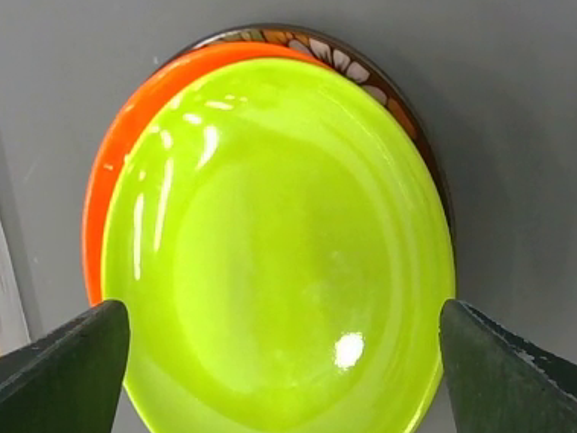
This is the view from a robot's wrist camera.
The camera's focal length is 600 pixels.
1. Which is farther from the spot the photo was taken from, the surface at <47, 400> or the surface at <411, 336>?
The surface at <411, 336>.
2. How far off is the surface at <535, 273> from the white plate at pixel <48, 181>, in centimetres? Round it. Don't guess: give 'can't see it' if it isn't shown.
can't see it
